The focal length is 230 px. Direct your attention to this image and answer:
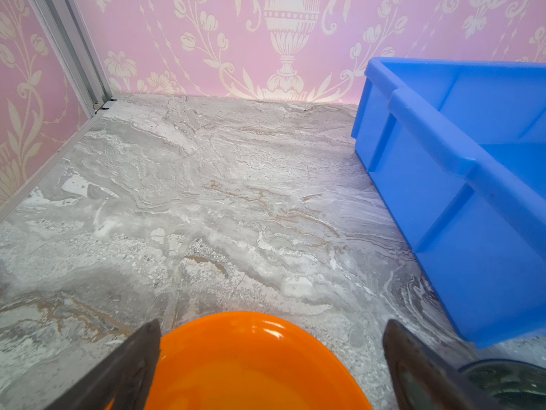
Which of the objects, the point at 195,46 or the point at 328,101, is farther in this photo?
the point at 328,101

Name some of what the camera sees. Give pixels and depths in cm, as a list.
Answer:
- orange plate [247, 366]: 13.3 cm

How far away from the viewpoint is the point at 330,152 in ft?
0.96

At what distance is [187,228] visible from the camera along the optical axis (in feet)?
0.67

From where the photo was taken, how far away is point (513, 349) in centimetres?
15.8

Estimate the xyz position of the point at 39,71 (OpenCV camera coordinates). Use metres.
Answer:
(-0.315, -0.168, 0.305)

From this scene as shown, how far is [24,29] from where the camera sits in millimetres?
282

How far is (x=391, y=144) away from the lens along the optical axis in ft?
0.69

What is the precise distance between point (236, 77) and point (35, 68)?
27.1cm

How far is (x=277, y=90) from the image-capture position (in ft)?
1.35

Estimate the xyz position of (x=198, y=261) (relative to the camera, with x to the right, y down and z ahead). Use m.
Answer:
(-0.060, 0.042, 0.184)

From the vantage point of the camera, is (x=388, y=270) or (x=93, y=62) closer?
(x=388, y=270)

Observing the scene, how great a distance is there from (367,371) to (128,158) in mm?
292

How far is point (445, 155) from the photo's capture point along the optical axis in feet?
0.45

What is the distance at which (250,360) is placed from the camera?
0.13 meters

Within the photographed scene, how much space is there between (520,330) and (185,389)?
0.573 feet

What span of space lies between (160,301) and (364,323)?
0.472 ft

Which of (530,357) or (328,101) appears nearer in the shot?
(530,357)
